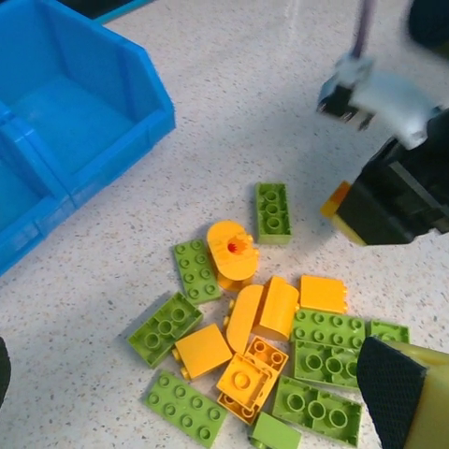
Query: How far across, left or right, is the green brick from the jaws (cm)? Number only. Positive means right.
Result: 9.2
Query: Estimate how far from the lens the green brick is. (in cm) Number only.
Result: 37.9
